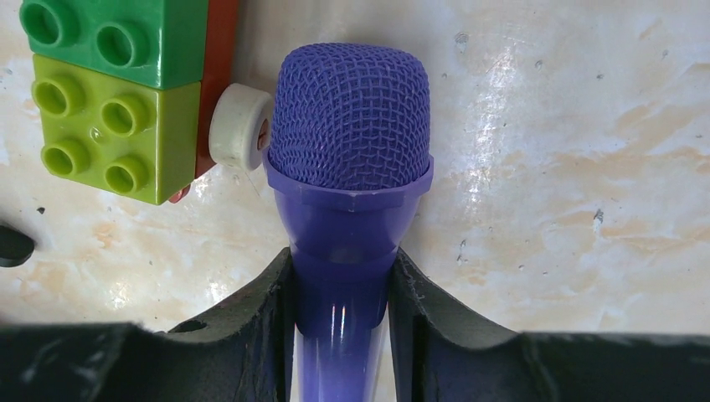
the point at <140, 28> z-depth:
7.7 cm
